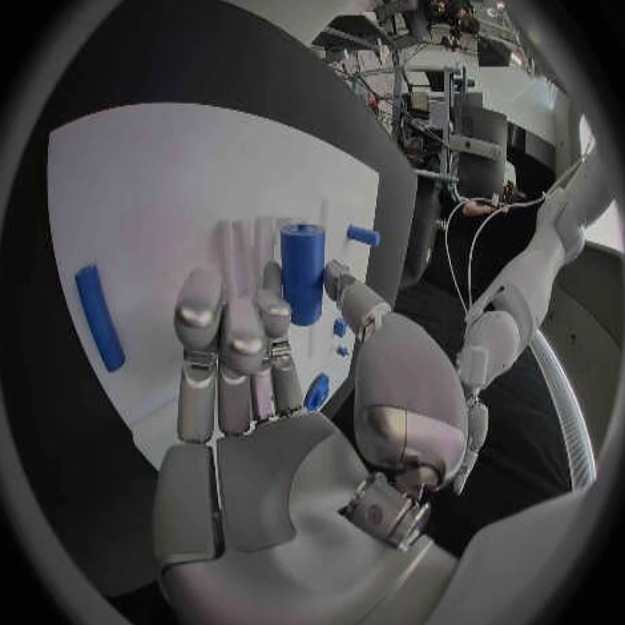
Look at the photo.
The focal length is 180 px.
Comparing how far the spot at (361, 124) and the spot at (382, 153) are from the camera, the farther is the spot at (382, 153).
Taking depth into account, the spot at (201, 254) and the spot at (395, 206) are 16 inches apart.
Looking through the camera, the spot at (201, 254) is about 4 inches away.
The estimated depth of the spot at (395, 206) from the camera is 14 inches.
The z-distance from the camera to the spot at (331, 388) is 15 inches.
